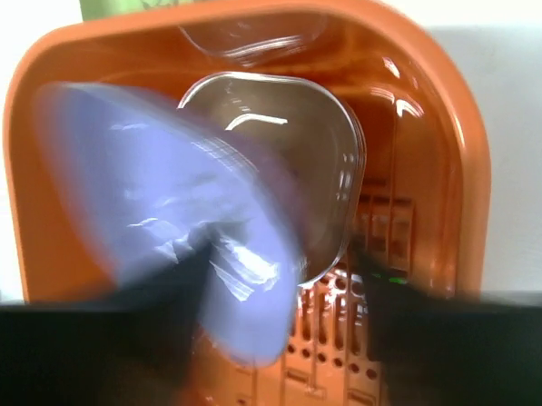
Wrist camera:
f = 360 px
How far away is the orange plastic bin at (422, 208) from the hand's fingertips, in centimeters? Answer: 15.0 centimeters
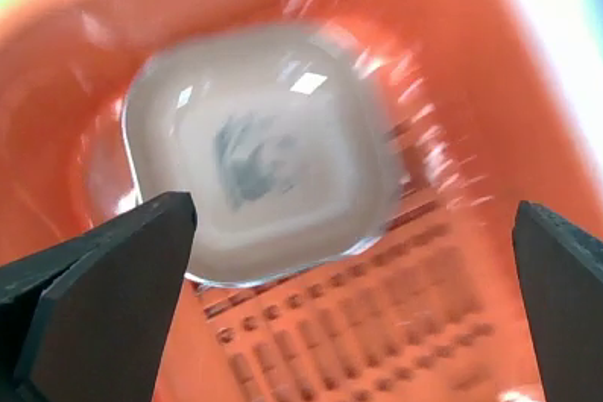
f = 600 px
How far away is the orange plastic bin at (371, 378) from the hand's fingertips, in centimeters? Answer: 29.6 centimeters
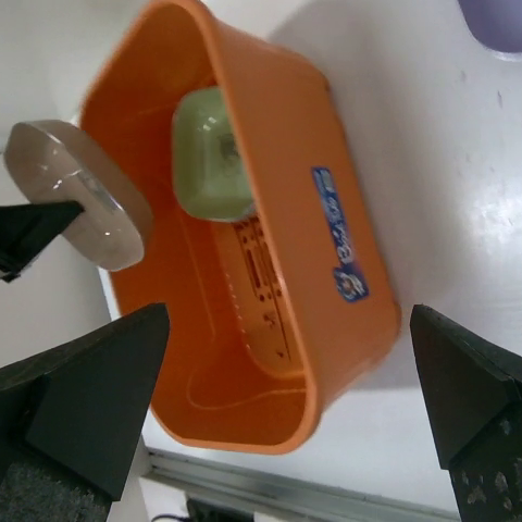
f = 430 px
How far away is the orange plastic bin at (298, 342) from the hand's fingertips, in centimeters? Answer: 14.8 centimeters
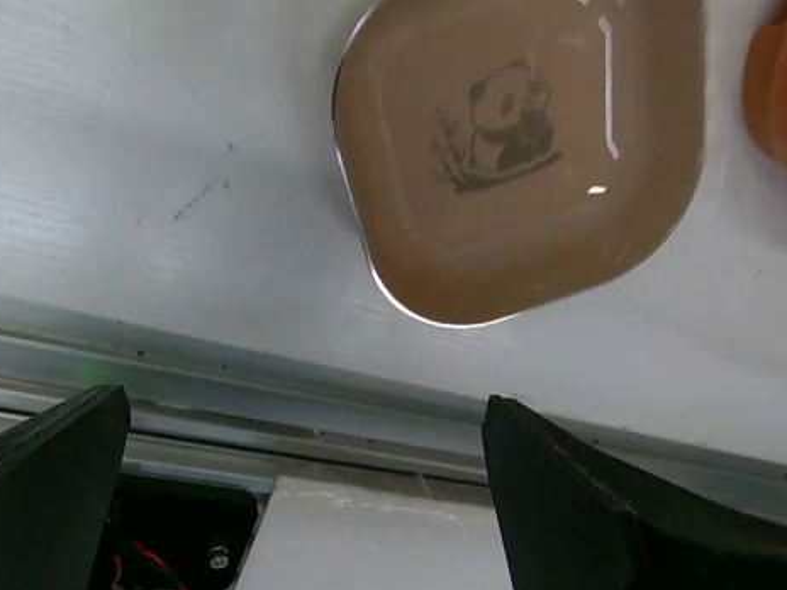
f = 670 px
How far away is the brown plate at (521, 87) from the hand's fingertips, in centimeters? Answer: 19.2 centimeters
